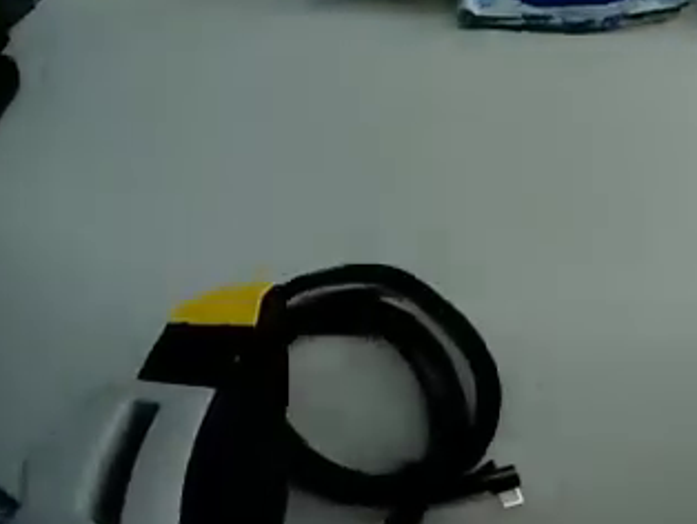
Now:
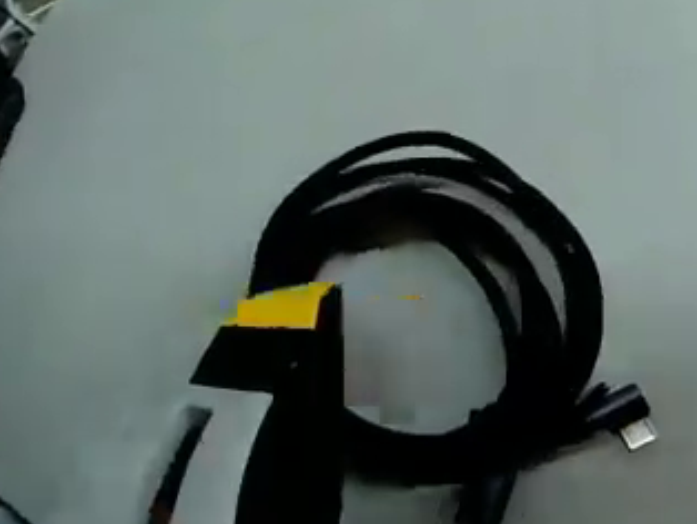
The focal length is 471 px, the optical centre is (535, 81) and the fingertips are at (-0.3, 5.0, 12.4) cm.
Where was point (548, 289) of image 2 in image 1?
[463, 387]
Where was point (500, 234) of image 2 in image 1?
[433, 342]
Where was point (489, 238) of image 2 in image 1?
[424, 343]
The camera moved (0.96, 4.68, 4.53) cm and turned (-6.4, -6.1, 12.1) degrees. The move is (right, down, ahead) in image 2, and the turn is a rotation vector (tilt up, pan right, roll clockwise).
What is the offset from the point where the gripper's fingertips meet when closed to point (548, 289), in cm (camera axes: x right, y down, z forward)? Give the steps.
In image 1: (463, 387)
Lens distortion: too large to triangulate
Estimated depth ≈ 12.9 cm
Right of the camera ≈ 0.4 cm
Down from the camera ≈ 6.1 cm
From the fingertips = (right, down, depth) - fingertips = (0.4, 6.1, 12.9) - (-0.3, 5.0, 12.4) = (0.7, 1.1, 0.5) cm
Between the fingers? maybe
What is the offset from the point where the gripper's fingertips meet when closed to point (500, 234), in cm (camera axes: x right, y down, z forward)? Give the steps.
In image 1: (433, 342)
Lens distortion: too large to triangulate
Estimated depth ≈ 13.5 cm
Right of the camera = (x - centre x) * depth / focal length = (500 - 535) * 13.5 / 471 = -1.0 cm
Down from the camera = (y - centre y) * depth / focal length = (234 - 81) * 13.5 / 471 = 4.4 cm
From the fingertips = (right, down, depth) - fingertips = (-1.0, 4.4, 13.5) - (-0.3, 5.0, 12.4) = (-0.7, -0.6, 1.1) cm
Between the fingers? maybe
